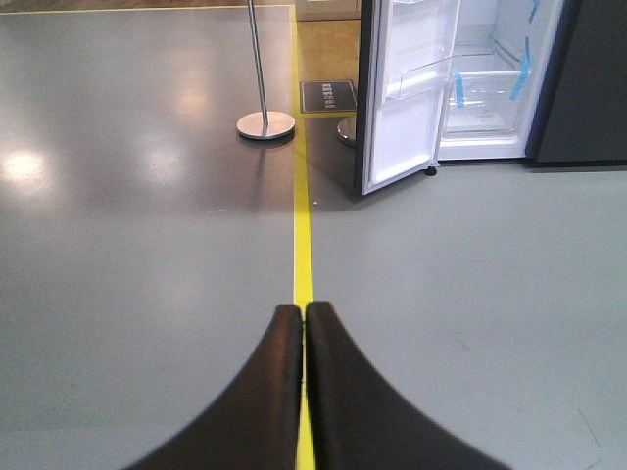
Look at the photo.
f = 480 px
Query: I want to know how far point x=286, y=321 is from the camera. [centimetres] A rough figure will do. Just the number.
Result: 10
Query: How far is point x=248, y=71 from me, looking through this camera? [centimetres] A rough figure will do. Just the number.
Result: 297
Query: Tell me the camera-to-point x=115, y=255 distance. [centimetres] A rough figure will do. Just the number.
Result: 155
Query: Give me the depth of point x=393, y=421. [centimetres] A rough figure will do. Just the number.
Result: 7
